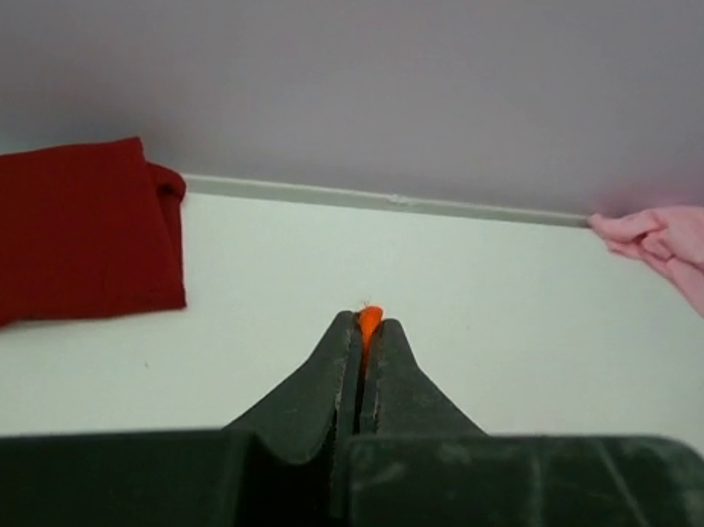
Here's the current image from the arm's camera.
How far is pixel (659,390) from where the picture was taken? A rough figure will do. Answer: 73 centimetres.
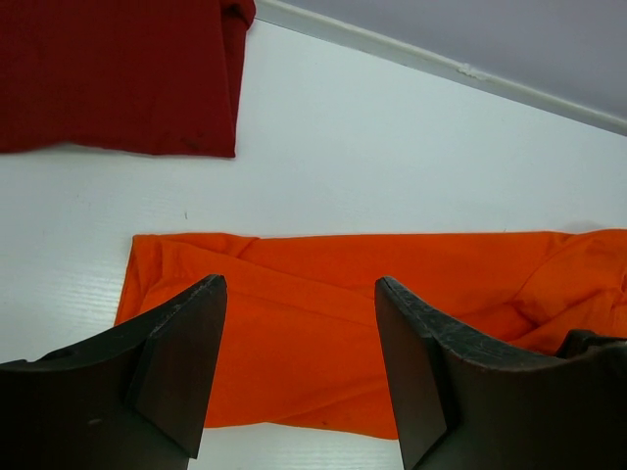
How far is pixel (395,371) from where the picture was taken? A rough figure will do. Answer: 12 centimetres.
